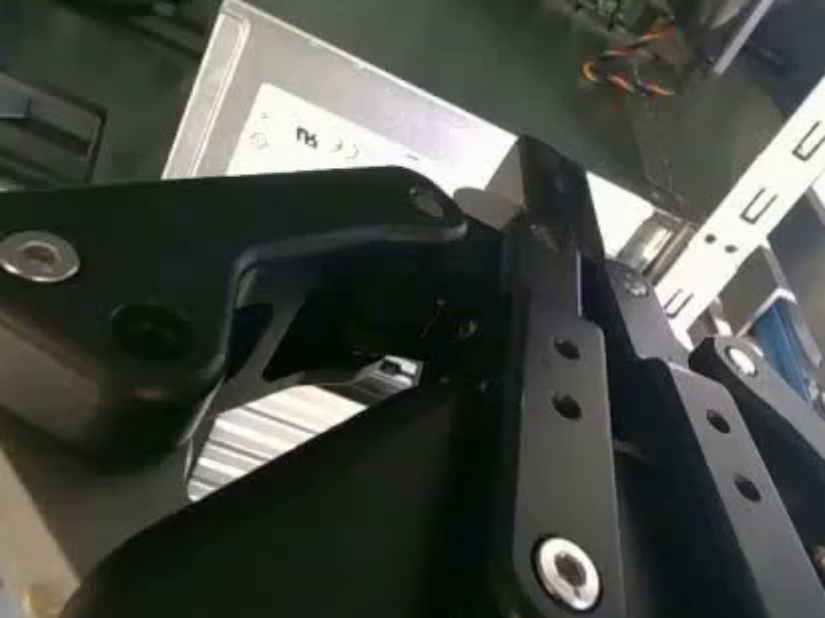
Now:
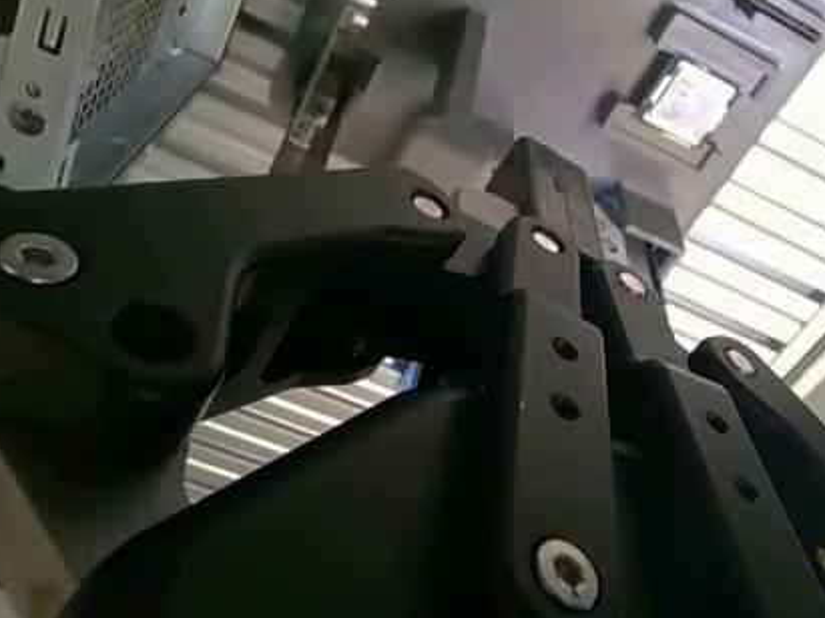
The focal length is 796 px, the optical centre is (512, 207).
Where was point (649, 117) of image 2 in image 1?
out of view
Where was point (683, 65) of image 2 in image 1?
out of view
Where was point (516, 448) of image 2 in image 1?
on the gripper
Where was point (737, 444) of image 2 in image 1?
on the gripper
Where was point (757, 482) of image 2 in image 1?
on the gripper
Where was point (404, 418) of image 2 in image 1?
on the gripper
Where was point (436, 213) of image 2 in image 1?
on the gripper
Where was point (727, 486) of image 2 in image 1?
on the gripper
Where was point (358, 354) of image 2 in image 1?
on the gripper
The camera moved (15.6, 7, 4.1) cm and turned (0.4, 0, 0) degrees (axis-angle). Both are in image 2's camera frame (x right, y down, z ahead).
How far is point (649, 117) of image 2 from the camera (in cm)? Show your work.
Match in image 1: out of view, so can't triangulate
Depth: about 36.2 cm
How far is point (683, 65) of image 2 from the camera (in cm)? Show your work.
Match in image 1: out of view, so can't triangulate
Depth: about 34.8 cm
